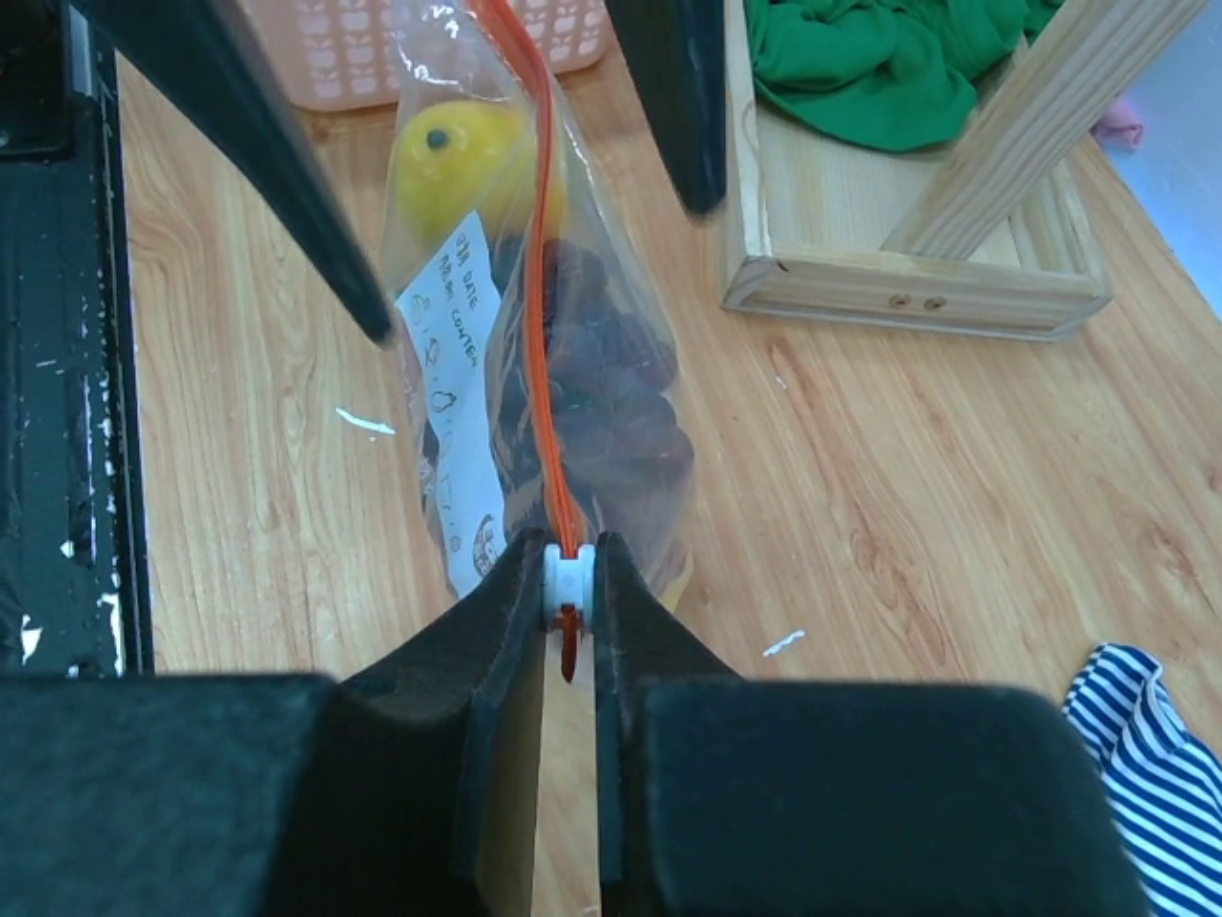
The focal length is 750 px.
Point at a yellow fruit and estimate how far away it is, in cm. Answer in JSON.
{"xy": [464, 153], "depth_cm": 22.9}
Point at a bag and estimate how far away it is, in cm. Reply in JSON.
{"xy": [541, 363], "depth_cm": 16.6}
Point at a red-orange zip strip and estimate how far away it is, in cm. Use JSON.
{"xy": [554, 486], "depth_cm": 15.2}
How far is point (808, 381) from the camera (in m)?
0.455
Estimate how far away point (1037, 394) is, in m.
0.479
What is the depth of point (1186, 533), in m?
0.453
